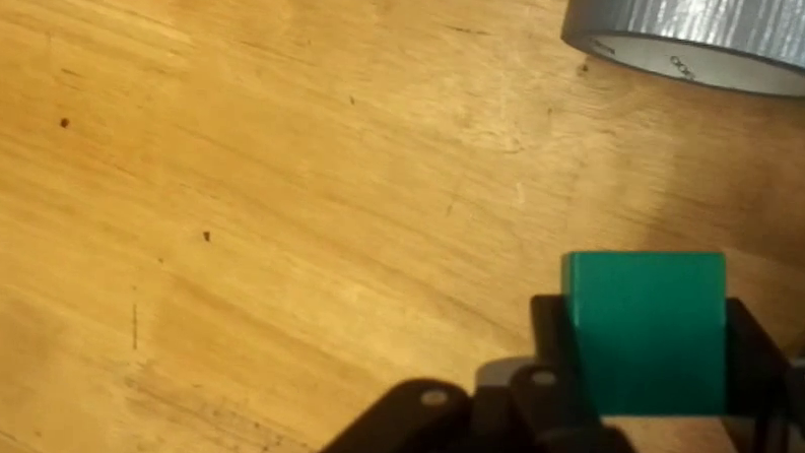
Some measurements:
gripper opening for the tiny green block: 1.2 inches
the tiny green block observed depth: 5.9 inches
